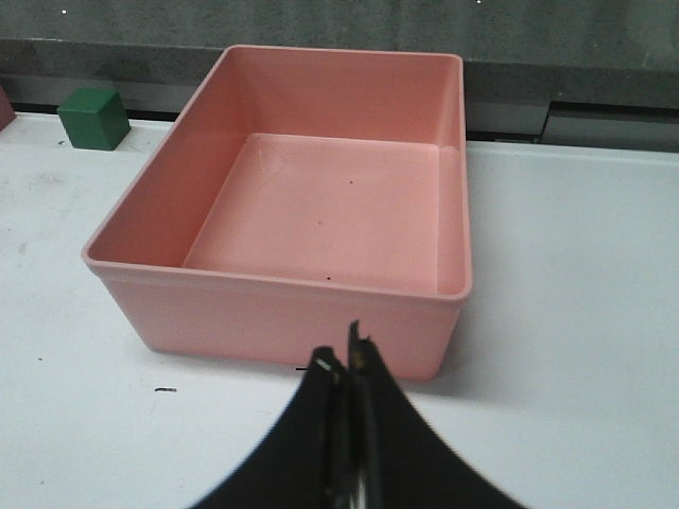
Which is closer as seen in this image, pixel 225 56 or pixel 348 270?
pixel 348 270

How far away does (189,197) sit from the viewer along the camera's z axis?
462mm

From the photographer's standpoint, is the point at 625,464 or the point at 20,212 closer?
the point at 625,464

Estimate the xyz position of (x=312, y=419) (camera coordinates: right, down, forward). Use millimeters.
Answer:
(-4, 28, 83)

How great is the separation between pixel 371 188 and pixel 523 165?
164mm

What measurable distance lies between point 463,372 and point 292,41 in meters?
0.39

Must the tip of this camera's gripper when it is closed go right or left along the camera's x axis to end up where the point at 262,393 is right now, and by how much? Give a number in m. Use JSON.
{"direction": "left", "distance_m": 0.055}

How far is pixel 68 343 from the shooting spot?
1.324 ft

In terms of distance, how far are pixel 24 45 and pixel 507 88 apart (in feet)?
1.78

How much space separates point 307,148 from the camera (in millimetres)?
579

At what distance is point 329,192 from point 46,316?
27.1 cm

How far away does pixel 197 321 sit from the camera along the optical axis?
0.35 metres

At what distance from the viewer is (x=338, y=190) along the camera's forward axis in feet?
1.72

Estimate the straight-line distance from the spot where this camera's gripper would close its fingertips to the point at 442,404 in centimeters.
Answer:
26.7

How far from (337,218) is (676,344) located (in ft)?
0.95

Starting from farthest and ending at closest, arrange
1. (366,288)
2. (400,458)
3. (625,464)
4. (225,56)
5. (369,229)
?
1. (225,56)
2. (369,229)
3. (625,464)
4. (366,288)
5. (400,458)

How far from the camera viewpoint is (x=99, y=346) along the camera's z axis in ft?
1.31

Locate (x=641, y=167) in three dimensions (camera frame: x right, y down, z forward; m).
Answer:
(0.316, -0.078, 0.546)

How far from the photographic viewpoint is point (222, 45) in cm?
55.9

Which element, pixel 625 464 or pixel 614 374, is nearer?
pixel 625 464

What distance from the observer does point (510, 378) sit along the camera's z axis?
14.75 inches

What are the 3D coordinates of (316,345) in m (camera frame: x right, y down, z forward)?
(-0.013, 0.070, 0.355)

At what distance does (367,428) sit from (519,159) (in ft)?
1.73

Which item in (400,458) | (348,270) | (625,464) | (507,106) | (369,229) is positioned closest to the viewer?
(400,458)

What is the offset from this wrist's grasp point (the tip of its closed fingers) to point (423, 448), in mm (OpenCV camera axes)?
(9, -3, -42)

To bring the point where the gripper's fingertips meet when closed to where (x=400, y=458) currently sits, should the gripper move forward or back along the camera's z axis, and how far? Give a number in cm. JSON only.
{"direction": "back", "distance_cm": 4.5}

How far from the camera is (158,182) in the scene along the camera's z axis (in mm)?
408
